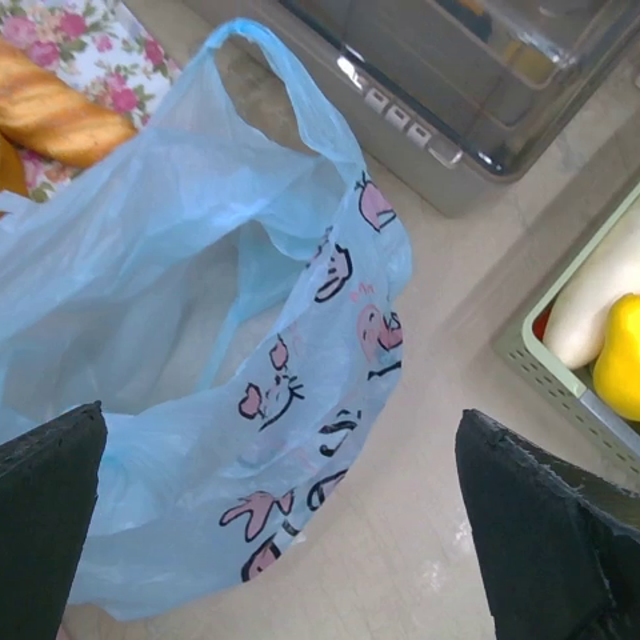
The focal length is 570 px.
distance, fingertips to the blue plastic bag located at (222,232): 213 millimetres
